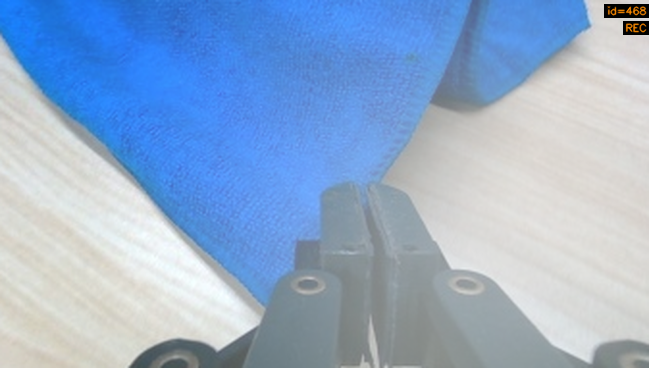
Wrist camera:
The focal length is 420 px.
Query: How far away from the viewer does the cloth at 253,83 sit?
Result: Its depth is about 6.4 in.
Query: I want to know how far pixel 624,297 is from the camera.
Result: Pixel 624,297 sits about 4.9 in away.
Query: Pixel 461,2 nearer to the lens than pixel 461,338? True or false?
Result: false
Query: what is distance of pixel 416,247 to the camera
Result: The depth is 3.0 in.
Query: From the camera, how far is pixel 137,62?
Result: 7.2 in from the camera.
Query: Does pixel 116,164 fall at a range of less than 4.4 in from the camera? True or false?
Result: false
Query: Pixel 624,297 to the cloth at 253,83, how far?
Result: That's roughly 5.7 in.
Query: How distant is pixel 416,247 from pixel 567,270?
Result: 3.2 in or so.
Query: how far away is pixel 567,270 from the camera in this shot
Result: 5.1 in.
